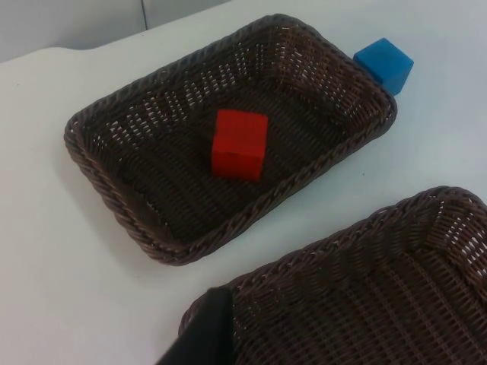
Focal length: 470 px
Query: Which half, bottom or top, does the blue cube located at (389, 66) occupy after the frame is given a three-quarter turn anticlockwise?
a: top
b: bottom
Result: b
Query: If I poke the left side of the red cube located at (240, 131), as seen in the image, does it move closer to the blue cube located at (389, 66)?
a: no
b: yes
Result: b
